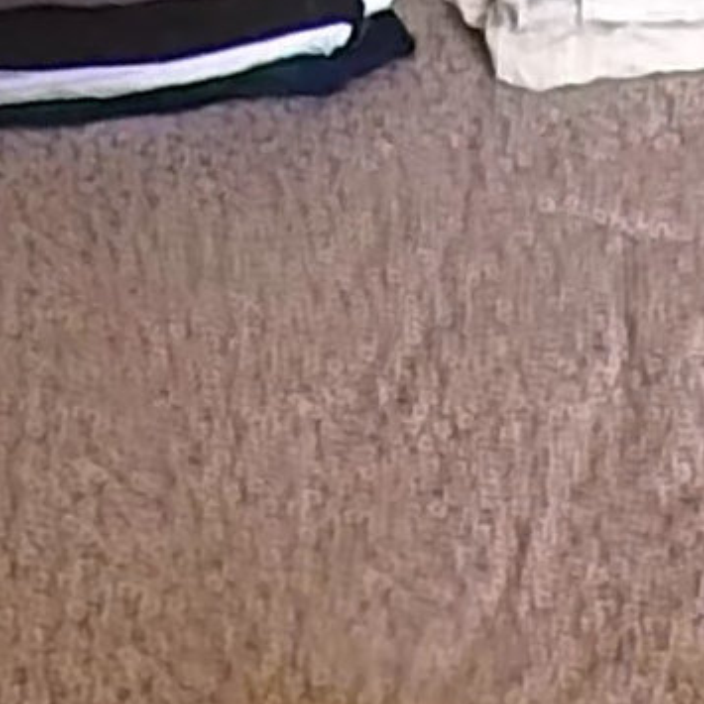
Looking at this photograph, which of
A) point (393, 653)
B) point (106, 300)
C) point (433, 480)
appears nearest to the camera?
point (393, 653)

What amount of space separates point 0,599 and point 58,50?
36.8 centimetres

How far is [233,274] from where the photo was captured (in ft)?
2.43

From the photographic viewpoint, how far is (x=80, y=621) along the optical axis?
600 mm

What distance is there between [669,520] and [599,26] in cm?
36.8

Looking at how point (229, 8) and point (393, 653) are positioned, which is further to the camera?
point (229, 8)

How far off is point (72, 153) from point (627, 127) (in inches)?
13.57

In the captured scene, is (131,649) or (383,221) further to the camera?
(383,221)

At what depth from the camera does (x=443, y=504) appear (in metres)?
0.65

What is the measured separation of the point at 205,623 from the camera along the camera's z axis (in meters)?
0.60

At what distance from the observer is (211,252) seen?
75.4 cm

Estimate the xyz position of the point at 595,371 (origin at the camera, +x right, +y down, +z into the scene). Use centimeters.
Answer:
(12.9, 1.1, 70.5)

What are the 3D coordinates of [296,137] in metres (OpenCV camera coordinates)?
(-0.035, -0.132, 0.836)

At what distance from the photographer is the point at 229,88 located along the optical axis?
867 millimetres

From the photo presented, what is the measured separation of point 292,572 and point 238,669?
5.6 cm

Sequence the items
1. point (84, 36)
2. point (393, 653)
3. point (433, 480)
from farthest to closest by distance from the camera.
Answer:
point (84, 36), point (433, 480), point (393, 653)

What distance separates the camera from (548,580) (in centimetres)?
61.8

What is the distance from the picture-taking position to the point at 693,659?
580 mm

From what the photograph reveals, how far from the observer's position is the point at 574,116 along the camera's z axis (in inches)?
33.49

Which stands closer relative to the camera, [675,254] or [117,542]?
[117,542]

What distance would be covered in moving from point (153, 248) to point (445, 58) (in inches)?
10.26

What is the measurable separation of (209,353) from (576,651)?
0.817 ft

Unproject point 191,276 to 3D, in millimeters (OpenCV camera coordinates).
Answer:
(-89, -41, 738)
